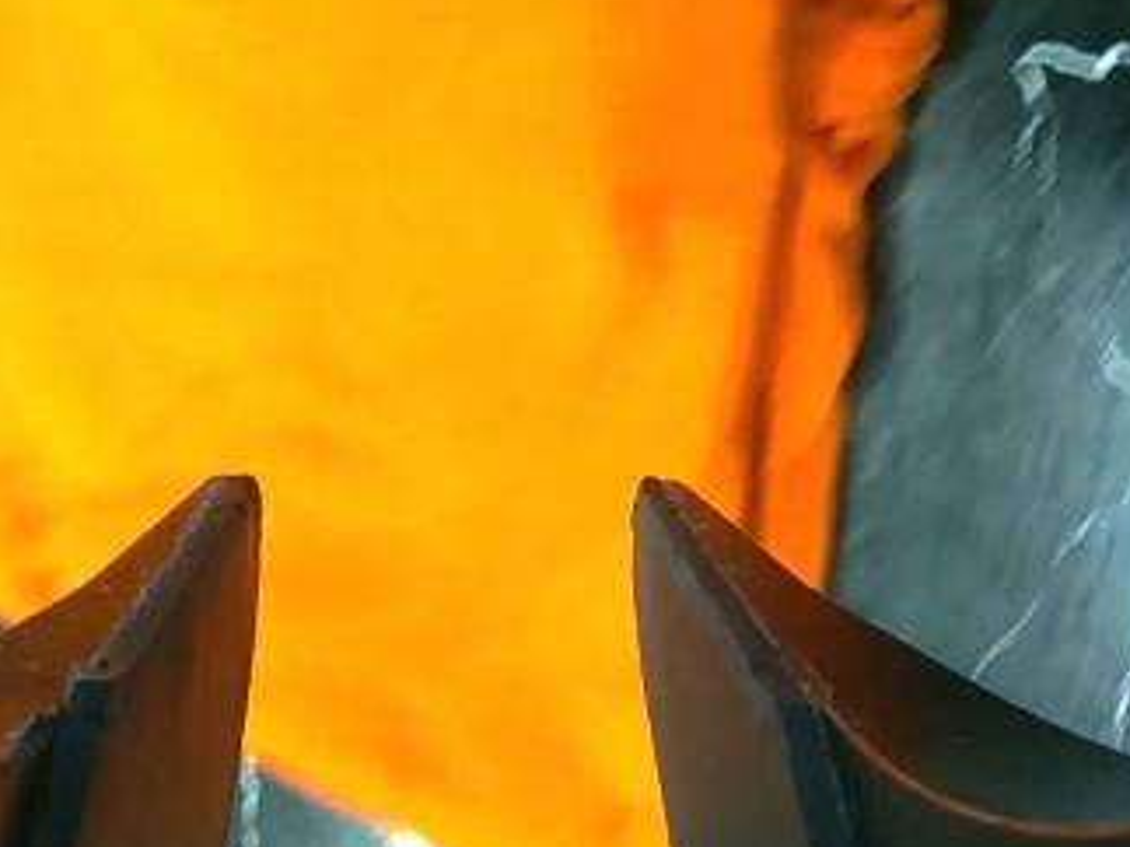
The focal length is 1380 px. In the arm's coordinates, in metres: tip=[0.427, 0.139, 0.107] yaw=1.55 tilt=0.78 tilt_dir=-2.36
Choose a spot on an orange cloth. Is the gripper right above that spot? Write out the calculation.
Orange cloth: at (432, 204)
Going straight down, the gripper lands at: (725, 312)
Offset right in the picture ≈ -0.053 m
Offset up in the picture ≈ 0.009 m
Picture right, in the arm's axes = (cos(yaw), sin(yaw)) = (cos(1.55), sin(1.55)) = (0.021, 1.000)
Picture up, in the arm's axes = (-sin(yaw), cos(yaw)) = (-1.000, 0.021)
Move = offset right × picture right + offset up × picture up = -0.053 × (0.021, 1.000) + 0.009 × (-1.000, 0.021) = (-0.010, -0.053) m
New position = tip + move = (0.427, 0.139) + (-0.010, -0.053) = (0.417, 0.086) m
Distance to move = √((-0.010)² + (-0.053)²) = 0.054 m
Lined up (within 0.02 m)? 0.054 ≥ 0.02, so no
